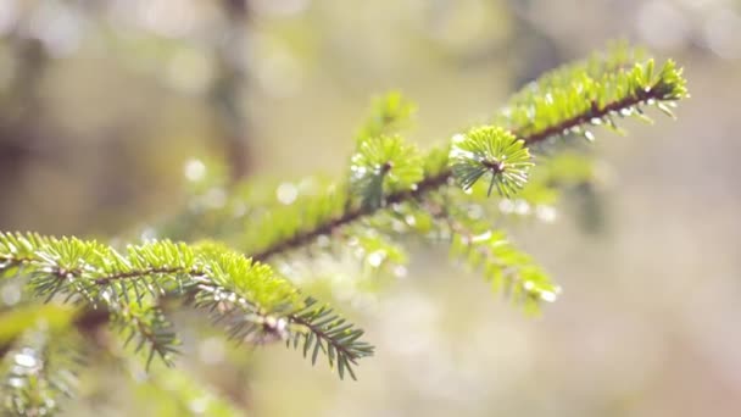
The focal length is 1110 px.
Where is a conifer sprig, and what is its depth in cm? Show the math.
Location: (527, 124)
Edge pixels: (249, 249), (673, 62)
Span in pixels = sqrt((673 - 249)^2 + (249 - 62)^2) = 463 px
Actual span ≈ 18.0 cm
Depth = focal length * actual span / span in pixels = 1110 * 18.0 / 463 = 43.2 cm
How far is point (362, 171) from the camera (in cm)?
44.5
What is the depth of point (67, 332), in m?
0.52
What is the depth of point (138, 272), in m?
0.39
